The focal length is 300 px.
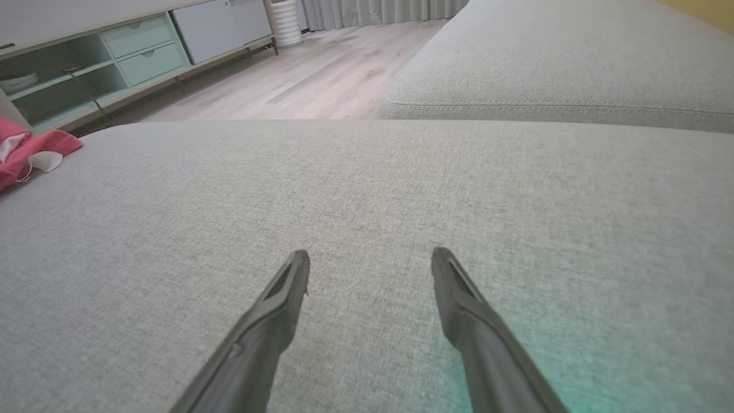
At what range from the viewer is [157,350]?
0.359ft

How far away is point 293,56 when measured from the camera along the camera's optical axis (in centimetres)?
265.9

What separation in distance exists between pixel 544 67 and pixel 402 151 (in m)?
0.314

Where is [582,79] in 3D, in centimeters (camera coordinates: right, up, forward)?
(26.0, 15.3, 37.3)

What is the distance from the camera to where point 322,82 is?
1.857 metres

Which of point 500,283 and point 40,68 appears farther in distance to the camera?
point 40,68

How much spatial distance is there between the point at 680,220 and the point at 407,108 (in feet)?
1.160

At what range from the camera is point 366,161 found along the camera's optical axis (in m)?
0.208

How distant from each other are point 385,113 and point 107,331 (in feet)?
1.364

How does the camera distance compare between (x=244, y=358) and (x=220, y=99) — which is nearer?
(x=244, y=358)

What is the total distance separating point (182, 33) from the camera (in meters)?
1.975

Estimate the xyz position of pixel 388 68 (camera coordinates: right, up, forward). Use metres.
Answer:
(0.127, 0.828, 1.896)

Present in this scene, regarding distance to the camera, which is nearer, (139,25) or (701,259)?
(701,259)

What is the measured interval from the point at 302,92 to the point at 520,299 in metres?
1.823

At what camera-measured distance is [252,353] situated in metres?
0.065

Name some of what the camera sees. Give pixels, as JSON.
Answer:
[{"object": "garment", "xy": [3, 155]}]

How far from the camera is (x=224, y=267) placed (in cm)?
14.0

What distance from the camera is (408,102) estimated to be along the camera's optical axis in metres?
0.442
